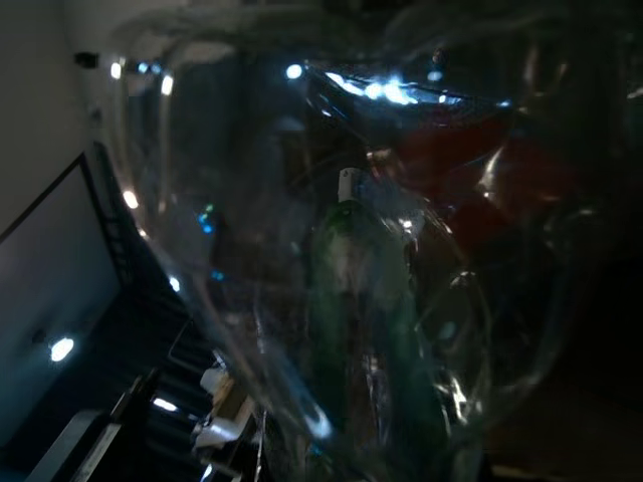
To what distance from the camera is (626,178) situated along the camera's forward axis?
12.6cm

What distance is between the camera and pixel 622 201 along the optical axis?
12.4 centimetres
